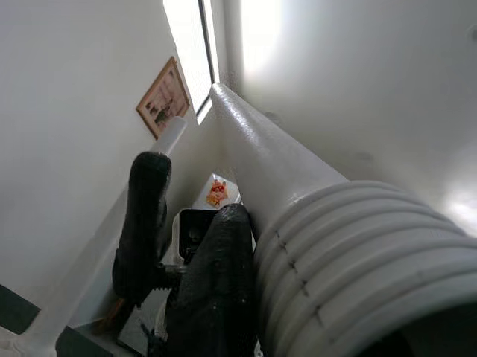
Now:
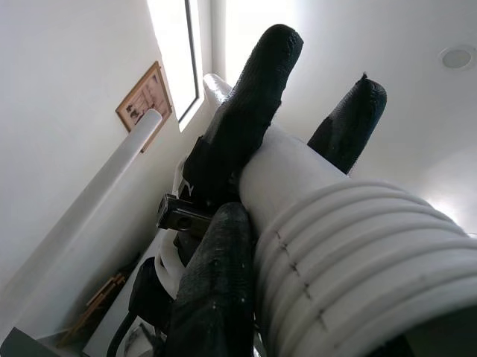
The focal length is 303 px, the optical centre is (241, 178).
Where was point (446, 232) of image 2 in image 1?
on the gripper
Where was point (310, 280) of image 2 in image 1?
on the gripper
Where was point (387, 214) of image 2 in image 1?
on the gripper
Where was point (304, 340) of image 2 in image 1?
on the gripper
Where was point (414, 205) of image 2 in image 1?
on the gripper
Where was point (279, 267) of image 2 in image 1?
moved
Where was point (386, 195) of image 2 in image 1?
on the gripper
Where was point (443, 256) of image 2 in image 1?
on the gripper
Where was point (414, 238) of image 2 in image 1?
on the gripper
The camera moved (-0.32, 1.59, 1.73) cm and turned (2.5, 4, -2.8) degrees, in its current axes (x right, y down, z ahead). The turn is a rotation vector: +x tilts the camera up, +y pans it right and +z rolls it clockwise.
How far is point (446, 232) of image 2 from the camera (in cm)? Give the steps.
In image 1: it moves with the camera, so can't triangulate
Estimated depth ≈ 6.8 cm
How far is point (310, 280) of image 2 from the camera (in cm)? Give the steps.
In image 1: it moves with the camera, so can't triangulate
Estimated depth ≈ 7.1 cm
